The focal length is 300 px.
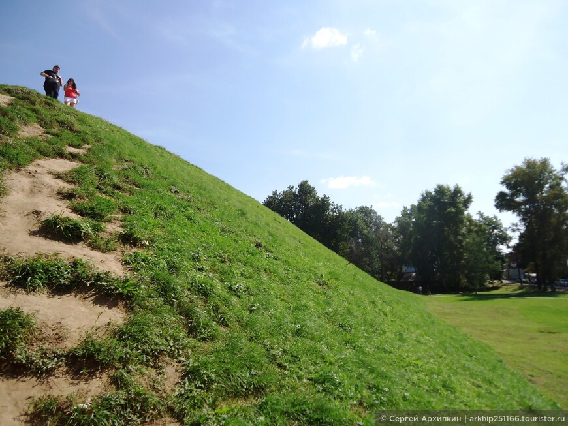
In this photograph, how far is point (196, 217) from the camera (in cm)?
1186

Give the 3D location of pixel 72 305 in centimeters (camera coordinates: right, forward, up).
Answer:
(-382, 540, -168)

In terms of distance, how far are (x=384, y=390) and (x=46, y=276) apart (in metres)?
7.20

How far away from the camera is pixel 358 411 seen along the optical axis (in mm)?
5535

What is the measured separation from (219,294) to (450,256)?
69815mm

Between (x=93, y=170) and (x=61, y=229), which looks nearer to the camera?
(x=61, y=229)

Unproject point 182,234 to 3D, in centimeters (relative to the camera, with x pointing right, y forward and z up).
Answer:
(-328, 965, -70)

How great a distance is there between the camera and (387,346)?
918 cm

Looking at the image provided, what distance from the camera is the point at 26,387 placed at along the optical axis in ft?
13.0

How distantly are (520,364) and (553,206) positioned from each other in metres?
55.7

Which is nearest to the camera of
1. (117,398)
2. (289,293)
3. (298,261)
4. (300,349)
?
(117,398)

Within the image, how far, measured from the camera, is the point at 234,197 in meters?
20.2

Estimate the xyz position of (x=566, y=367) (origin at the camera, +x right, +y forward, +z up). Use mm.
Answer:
(10666, 11266, -5845)

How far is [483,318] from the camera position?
898 inches

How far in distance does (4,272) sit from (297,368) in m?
5.90

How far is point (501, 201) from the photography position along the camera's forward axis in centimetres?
5850

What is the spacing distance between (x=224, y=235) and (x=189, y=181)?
5.95m

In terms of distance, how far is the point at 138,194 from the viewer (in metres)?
11.2

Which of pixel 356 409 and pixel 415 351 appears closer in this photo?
pixel 356 409

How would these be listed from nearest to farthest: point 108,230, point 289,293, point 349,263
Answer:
1. point 108,230
2. point 289,293
3. point 349,263

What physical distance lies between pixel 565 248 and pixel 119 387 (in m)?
68.8

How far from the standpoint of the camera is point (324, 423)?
4910 mm

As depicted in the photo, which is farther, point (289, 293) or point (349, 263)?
point (349, 263)
